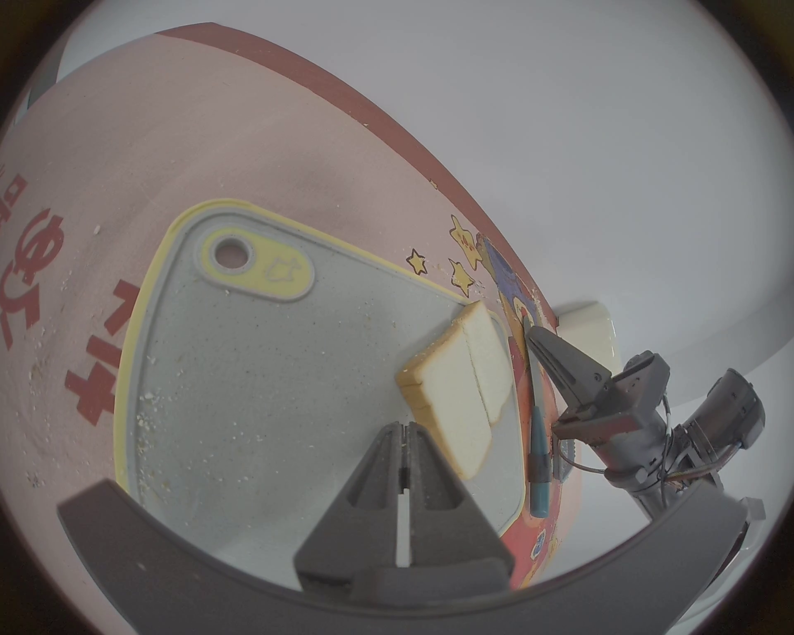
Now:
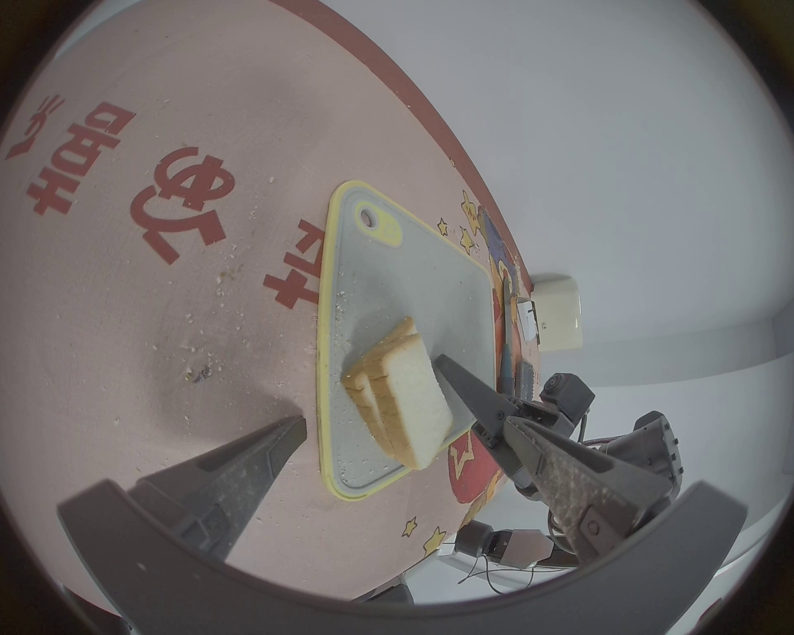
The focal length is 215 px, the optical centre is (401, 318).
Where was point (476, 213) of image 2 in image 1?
[474, 242]
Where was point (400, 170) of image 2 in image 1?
[335, 188]
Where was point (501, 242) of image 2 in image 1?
[512, 275]
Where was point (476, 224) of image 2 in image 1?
[475, 256]
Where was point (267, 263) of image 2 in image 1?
[70, 353]
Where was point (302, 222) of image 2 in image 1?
[120, 285]
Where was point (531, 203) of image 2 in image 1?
[540, 223]
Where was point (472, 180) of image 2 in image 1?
[464, 204]
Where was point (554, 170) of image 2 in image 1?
[558, 178]
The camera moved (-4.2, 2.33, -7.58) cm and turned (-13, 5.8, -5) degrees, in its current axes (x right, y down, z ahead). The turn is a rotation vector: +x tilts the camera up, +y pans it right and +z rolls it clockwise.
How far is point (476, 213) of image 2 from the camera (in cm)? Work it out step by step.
Same point in image 1: (474, 242)
Lens distortion: too large to triangulate
Depth by eye ≈ 30.6 cm
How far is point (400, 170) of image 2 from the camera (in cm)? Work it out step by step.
Same point in image 1: (335, 188)
Lens distortion: too large to triangulate
Depth by eye ≈ 16.5 cm
